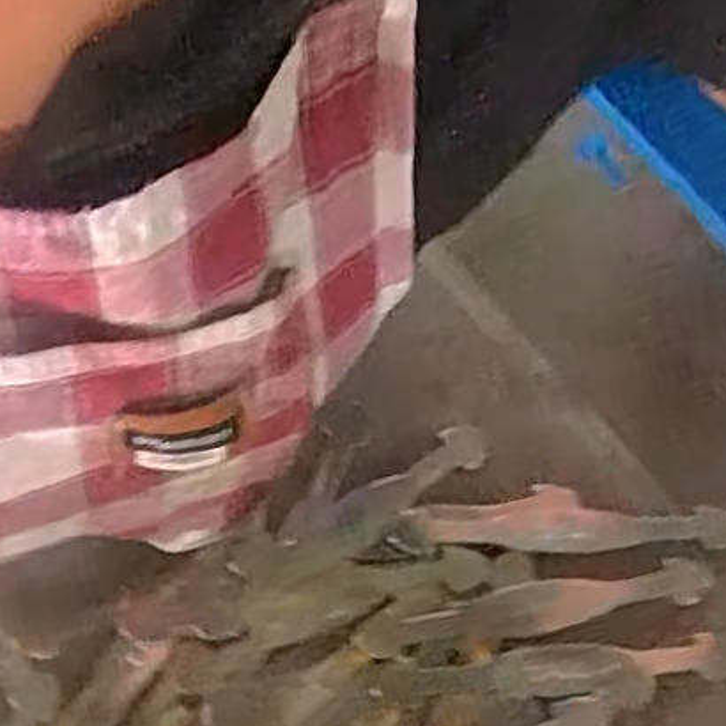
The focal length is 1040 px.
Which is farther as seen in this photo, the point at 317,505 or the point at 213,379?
the point at 317,505

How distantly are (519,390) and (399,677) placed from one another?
0.443 feet

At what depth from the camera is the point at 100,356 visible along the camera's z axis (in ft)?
0.850

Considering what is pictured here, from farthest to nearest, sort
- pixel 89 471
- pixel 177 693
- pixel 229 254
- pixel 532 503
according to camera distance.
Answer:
pixel 532 503
pixel 177 693
pixel 89 471
pixel 229 254

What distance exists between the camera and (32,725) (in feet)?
1.240

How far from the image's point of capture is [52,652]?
0.384m

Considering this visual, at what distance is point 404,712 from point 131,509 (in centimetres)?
14.5

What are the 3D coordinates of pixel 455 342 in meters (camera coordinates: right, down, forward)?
(0.039, -0.008, 0.460)

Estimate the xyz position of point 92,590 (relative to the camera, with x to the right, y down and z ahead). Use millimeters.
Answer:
(-105, 88, 393)

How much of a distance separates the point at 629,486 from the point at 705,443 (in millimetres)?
42

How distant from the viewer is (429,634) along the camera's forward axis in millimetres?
413

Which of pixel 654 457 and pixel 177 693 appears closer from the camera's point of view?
pixel 177 693

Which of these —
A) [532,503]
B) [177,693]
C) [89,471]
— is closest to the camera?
[89,471]

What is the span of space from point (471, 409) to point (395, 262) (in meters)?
0.144

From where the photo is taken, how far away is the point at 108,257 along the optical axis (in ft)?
0.782

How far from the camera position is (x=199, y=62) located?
0.241 metres

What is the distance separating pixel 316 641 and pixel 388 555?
1.82 inches

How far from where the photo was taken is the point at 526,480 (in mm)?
449

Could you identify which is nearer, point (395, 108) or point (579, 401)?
point (395, 108)

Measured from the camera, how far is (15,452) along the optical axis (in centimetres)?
27.5

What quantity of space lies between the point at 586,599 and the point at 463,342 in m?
0.119

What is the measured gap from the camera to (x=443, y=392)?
0.453 metres

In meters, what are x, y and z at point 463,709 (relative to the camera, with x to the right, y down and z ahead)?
(0.040, 0.135, 0.403)
